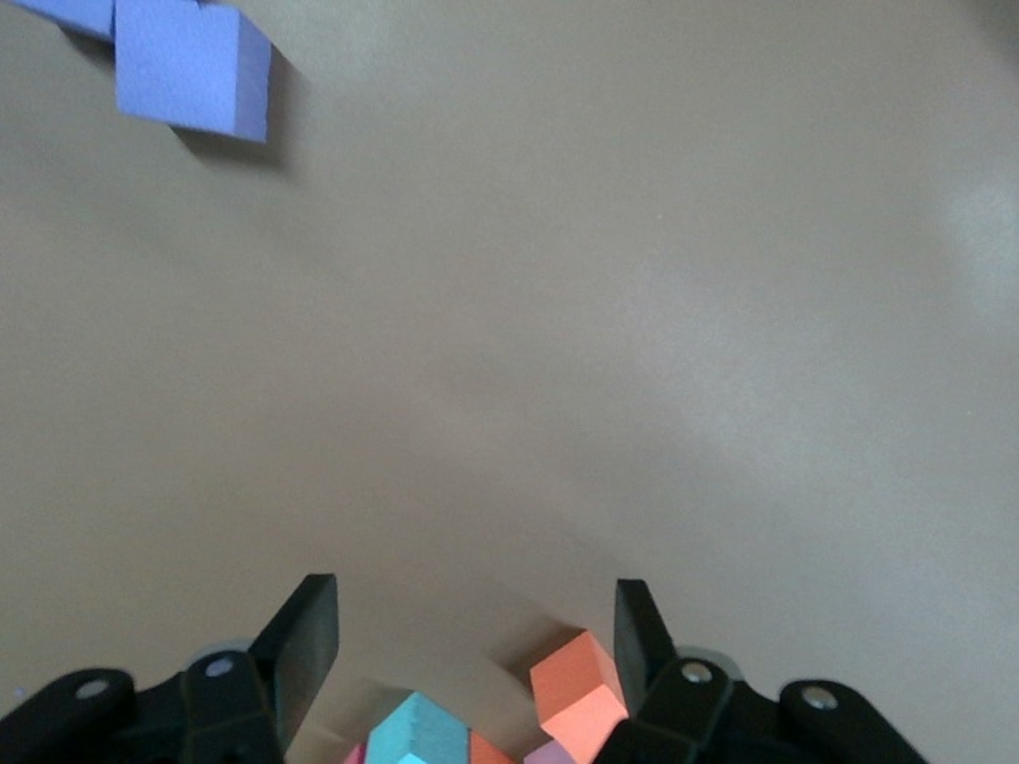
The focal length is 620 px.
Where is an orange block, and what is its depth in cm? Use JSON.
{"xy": [578, 693], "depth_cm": 45.3}
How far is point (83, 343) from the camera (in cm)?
40.4
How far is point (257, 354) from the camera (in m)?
0.416
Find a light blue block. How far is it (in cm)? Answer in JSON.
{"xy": [193, 59], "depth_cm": 31.2}
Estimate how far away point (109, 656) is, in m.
0.472
